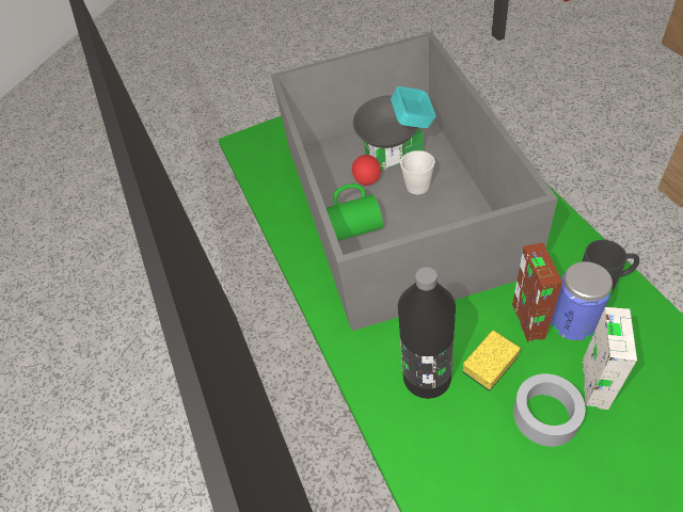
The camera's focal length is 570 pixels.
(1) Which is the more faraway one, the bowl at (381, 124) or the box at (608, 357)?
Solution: Farther: the bowl
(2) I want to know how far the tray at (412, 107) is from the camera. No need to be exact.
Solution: It's roughly 52 inches from the lens.
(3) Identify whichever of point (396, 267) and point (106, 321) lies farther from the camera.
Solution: Point (106, 321) is further.
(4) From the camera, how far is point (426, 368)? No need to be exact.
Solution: The camera is 37 inches from point (426, 368).
